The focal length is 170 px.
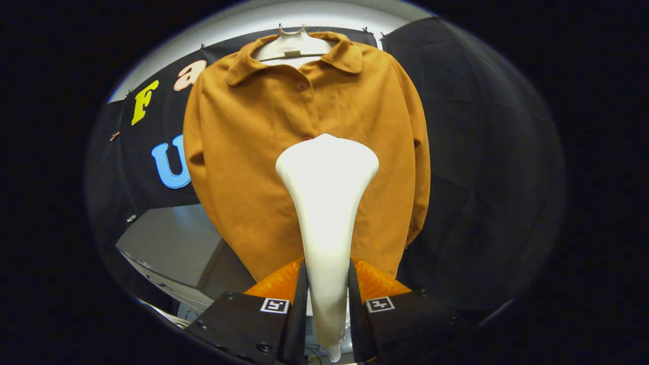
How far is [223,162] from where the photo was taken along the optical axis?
0.224 meters

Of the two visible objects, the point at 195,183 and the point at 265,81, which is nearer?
the point at 265,81

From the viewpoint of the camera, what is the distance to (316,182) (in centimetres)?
13.1

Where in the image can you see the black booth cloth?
[481, 152]

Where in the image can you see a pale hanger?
(292,45)

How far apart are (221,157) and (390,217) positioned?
12.22 inches

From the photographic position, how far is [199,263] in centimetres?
18.6

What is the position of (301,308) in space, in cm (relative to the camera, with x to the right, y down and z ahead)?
(-1.4, 7.5, 6.7)

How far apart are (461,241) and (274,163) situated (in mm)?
726

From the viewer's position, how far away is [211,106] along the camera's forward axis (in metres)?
0.189

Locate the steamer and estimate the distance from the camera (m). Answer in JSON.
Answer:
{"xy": [326, 203], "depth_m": 0.127}

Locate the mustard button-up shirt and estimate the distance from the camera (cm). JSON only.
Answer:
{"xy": [253, 167], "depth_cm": 23.5}

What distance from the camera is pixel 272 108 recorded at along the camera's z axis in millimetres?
208

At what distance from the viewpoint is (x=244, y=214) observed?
0.824 ft

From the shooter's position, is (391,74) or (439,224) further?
(439,224)

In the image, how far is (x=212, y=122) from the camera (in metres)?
0.200

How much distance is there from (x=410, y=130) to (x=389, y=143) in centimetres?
5.1

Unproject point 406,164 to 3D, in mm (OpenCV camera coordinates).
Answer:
(134, -48, 258)

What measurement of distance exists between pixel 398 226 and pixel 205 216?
0.447 meters

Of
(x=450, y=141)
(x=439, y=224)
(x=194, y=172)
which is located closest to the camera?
(x=194, y=172)

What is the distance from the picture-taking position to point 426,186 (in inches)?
11.78
